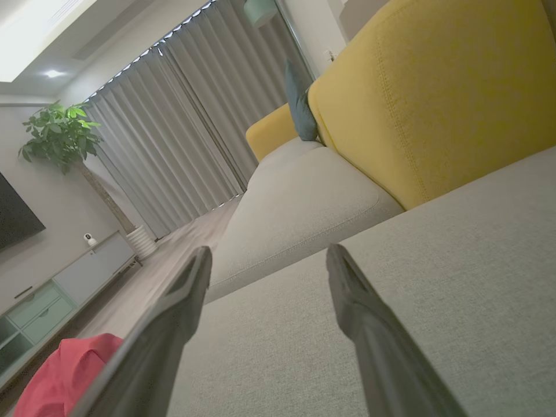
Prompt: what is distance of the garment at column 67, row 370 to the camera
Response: 0.36m.

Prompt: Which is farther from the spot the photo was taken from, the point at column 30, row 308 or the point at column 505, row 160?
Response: The point at column 30, row 308.

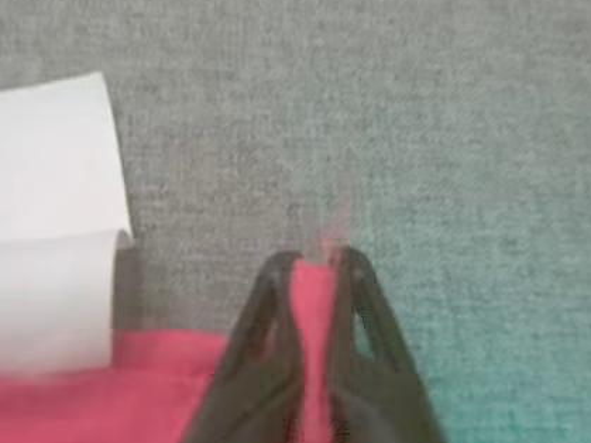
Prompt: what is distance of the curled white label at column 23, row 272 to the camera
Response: 0.10m.

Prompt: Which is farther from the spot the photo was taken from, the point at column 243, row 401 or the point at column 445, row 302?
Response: The point at column 445, row 302.

